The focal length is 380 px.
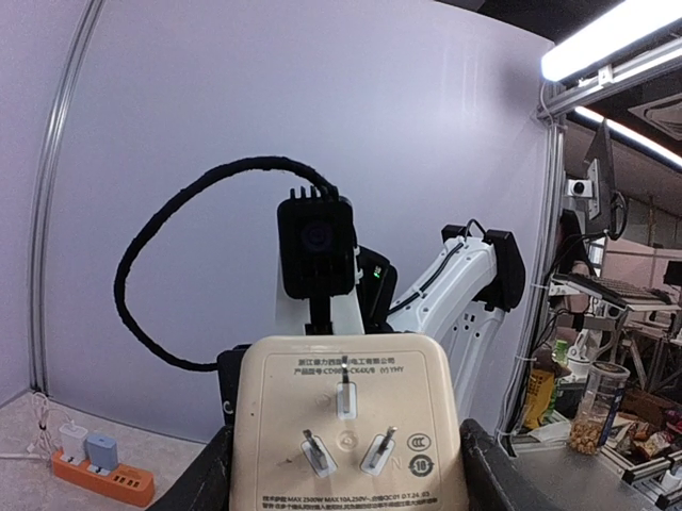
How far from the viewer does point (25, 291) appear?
57.3cm

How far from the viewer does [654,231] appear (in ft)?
11.586

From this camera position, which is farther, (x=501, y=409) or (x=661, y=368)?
(x=661, y=368)

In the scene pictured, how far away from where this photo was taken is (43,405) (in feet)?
1.320

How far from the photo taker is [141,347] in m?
0.641

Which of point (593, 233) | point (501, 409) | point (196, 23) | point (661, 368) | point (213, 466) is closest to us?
point (213, 466)

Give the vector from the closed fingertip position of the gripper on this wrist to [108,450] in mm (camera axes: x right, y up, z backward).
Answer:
(-323, -217, -306)

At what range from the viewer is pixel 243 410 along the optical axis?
84mm

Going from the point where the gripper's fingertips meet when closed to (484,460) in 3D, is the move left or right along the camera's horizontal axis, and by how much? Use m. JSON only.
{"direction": "right", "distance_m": 0.029}

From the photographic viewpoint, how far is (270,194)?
0.648 metres

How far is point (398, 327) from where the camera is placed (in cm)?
34.2

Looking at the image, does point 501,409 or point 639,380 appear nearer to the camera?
point 501,409

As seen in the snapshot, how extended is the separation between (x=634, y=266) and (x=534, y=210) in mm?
4090

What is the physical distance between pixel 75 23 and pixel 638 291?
1361 mm

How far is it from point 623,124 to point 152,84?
3.893m

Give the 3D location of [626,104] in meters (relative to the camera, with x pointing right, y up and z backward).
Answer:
(2.682, 1.431, -2.651)

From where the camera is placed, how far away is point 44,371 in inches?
24.27

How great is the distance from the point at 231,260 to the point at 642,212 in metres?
4.800

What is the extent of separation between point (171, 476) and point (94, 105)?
2.288 ft

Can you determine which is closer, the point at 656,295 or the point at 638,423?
the point at 656,295

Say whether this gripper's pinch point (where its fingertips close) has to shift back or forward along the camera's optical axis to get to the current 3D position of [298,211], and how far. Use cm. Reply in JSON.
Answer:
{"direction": "forward", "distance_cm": 7.6}

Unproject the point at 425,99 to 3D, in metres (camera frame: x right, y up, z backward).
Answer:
(0.159, 0.299, -0.666)

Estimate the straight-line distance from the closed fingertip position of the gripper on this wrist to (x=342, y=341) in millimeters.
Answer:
29

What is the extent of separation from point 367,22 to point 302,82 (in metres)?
0.187

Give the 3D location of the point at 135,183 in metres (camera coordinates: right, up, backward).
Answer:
(-0.385, 0.135, -0.623)

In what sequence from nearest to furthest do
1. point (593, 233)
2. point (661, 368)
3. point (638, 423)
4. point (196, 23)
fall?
point (196, 23) < point (593, 233) < point (638, 423) < point (661, 368)

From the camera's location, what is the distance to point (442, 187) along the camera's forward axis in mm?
678
